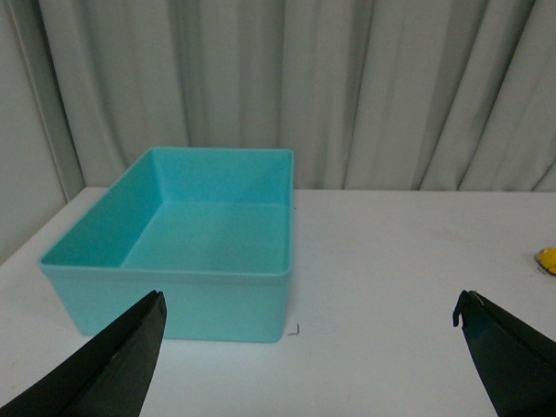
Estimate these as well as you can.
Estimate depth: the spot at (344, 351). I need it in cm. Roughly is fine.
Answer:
39 cm
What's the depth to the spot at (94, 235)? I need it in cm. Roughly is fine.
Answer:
43 cm
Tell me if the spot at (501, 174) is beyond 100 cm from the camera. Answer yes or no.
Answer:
no
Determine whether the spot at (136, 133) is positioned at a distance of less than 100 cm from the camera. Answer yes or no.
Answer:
yes
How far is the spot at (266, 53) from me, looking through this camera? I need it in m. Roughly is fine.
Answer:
0.56 m
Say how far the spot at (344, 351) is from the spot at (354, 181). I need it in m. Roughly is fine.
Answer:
0.35 m
